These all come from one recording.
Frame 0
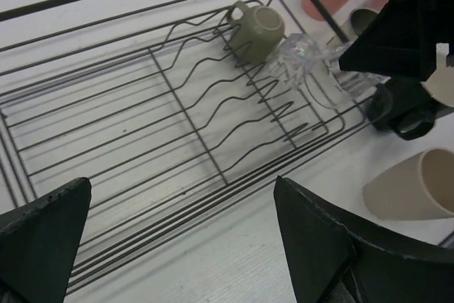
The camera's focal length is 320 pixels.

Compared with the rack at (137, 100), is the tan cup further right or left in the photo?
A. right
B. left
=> A. right
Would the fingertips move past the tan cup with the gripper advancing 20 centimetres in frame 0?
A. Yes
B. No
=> A. Yes
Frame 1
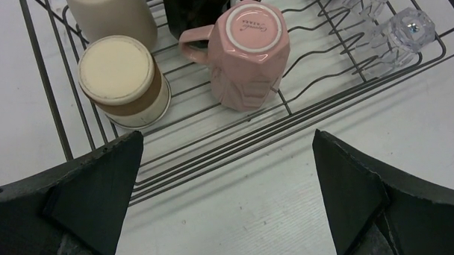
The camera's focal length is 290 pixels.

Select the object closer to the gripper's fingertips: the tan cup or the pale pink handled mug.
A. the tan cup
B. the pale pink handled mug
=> B. the pale pink handled mug
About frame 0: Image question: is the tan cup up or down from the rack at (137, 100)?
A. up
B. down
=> B. down
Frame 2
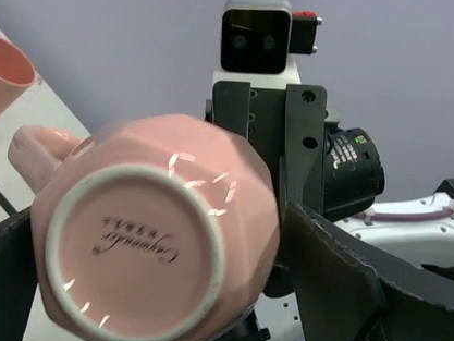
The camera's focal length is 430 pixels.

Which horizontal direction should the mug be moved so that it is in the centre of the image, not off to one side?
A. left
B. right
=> B. right
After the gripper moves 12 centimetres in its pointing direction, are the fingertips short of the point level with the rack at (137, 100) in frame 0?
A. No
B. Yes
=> B. Yes
